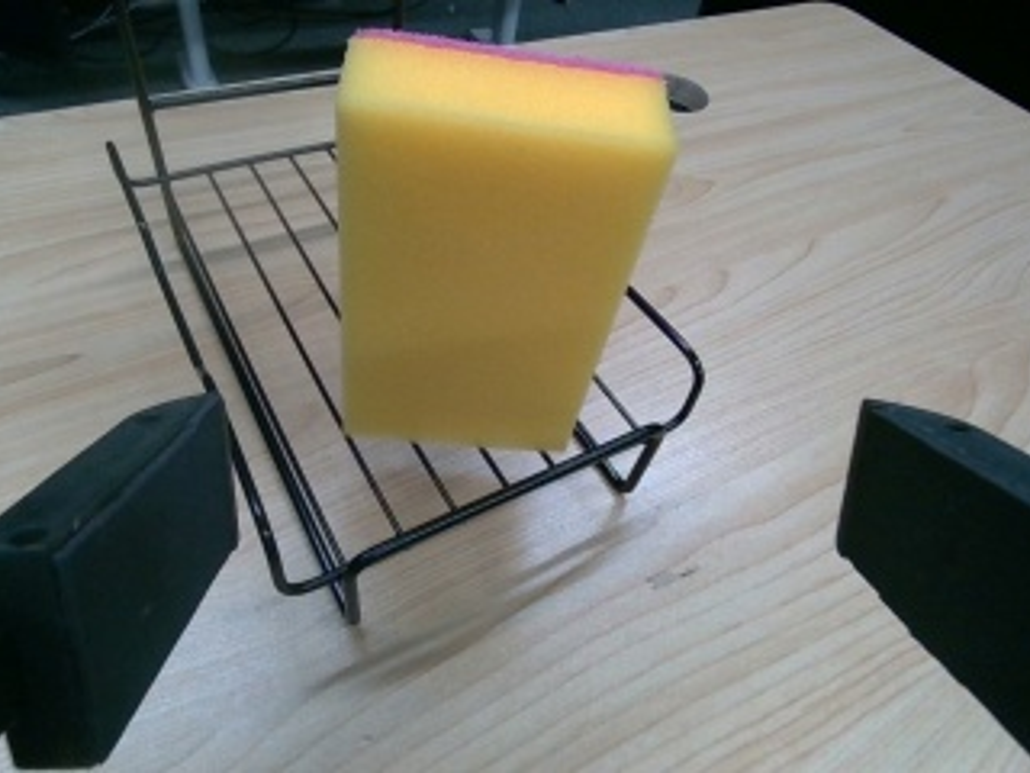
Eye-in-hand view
The breadth of the bright yellow sponge is about 2.6 inches.
The bright yellow sponge sits 6.1 inches from the camera.
